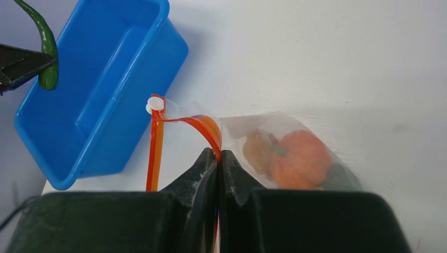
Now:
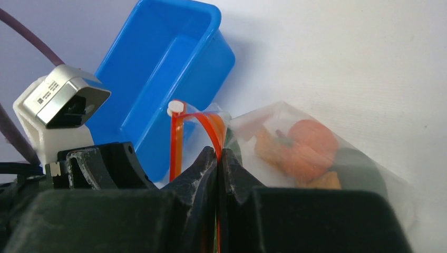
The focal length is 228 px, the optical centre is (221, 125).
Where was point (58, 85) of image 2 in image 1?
moved
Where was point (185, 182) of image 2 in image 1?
on the gripper
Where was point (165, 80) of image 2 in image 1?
[120, 72]
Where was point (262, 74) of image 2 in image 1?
[214, 62]
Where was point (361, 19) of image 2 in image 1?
[298, 10]
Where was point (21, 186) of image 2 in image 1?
out of view
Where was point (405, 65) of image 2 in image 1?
[332, 50]
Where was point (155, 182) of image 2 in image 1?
[115, 173]
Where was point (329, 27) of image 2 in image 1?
[272, 17]
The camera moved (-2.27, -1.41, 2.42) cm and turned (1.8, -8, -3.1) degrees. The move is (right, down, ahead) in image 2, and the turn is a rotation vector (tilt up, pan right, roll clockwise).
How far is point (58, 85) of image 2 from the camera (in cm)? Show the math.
Match in image 1: it moved, so can't triangulate
Depth ≈ 15.6 cm
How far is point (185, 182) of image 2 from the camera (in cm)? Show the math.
Match in image 1: it moves with the camera, so can't triangulate
Depth ≈ 8.8 cm
